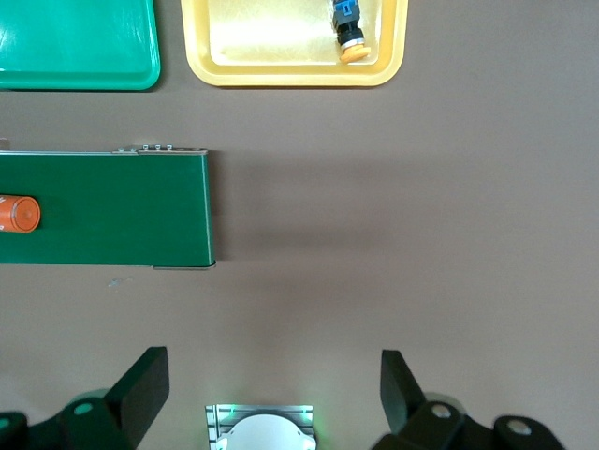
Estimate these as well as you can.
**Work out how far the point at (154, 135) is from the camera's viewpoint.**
0.498m

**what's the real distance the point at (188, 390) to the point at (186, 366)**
0.056m

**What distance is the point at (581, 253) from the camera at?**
0.558m

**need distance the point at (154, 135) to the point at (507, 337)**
0.646m

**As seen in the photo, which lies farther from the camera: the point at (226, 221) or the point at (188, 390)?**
the point at (188, 390)

